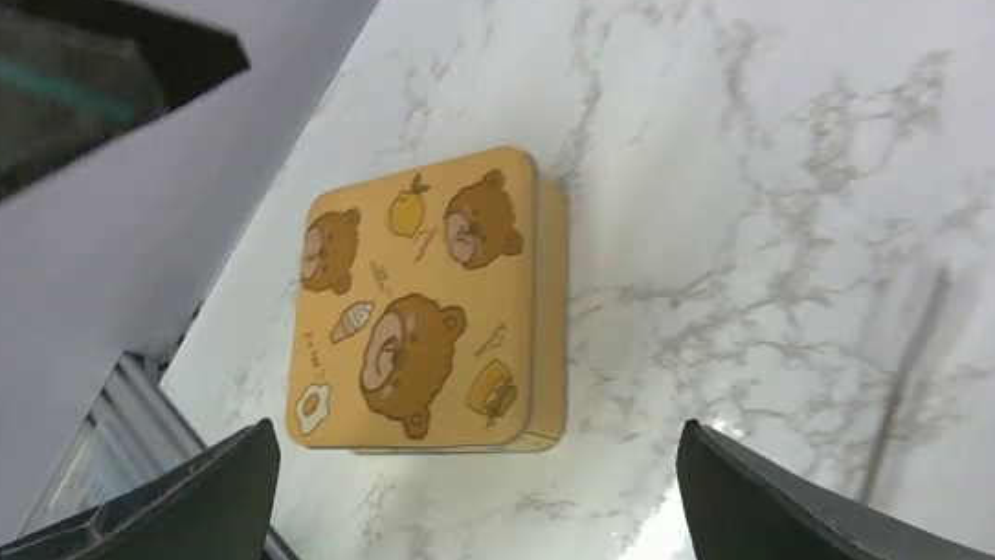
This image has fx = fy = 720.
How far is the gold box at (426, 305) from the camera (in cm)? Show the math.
Real span ≈ 18.2 cm
Edge pixels: (426, 168), (426, 450)
Span in the image = 450 - 168 = 282 px
Distance = focal length · real span / span in the image = 720 · 18.2 / 282 = 46.5 cm
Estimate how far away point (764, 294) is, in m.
0.397
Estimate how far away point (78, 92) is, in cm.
12.5
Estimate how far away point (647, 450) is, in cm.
41.2
